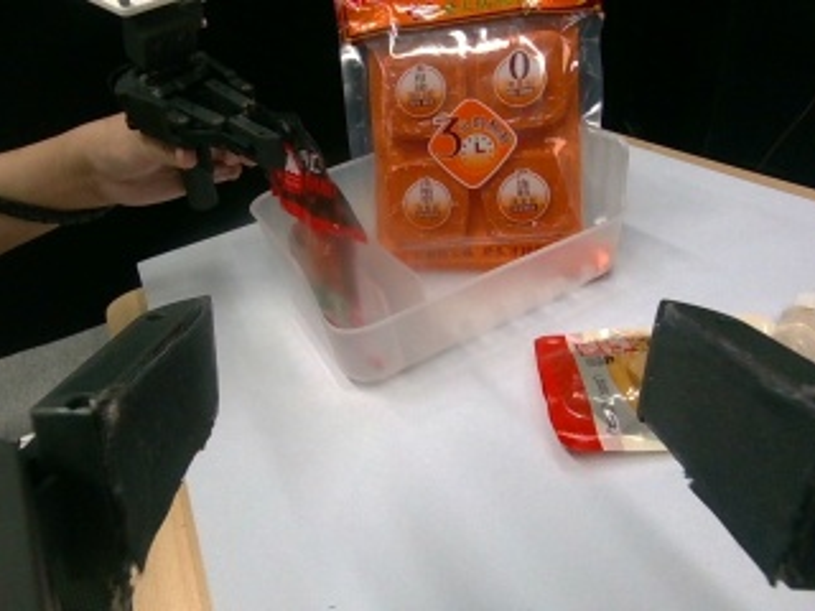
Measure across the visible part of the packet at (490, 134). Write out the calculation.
Real span ≈ 16.5 cm
Edge pixels: (350, 134), (579, 134)
Apparent span = 579 − 350 = 229 px
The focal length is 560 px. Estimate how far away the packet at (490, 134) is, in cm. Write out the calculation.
Distance = focal length × real span ÷ apparent span = 560 × 16.5 ÷ 229 = 40.3 cm
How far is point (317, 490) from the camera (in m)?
0.293
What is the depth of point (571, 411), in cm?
28.6
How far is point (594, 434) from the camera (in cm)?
27.5
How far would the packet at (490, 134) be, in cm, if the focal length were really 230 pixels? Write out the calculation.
Distance = focal length × real span ÷ apparent span = 230 × 16.5 ÷ 229 = 16.6 cm
